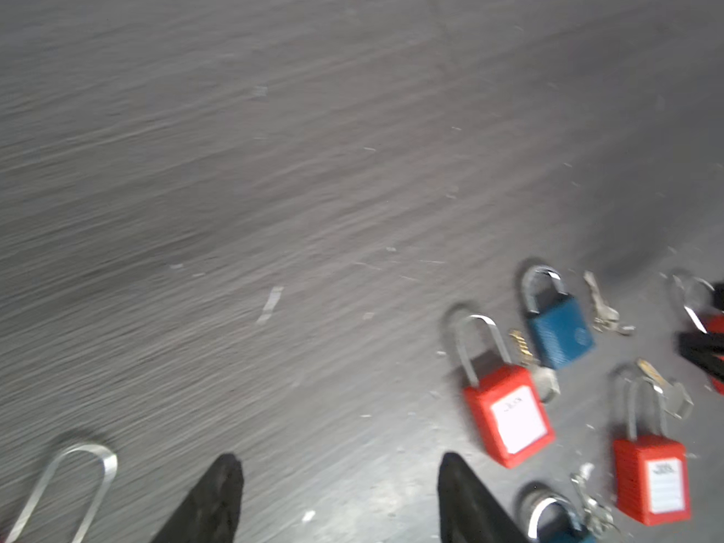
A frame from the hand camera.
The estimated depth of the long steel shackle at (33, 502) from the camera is 0.176 m.
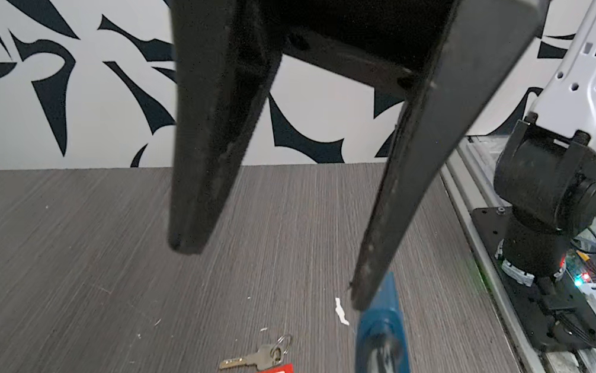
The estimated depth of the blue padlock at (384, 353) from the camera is 0.091 m.
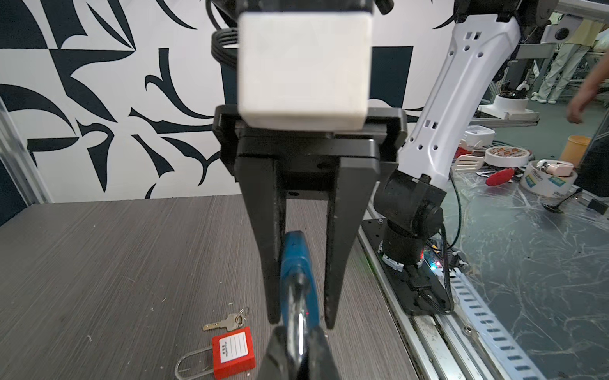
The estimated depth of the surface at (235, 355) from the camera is 0.289 m.
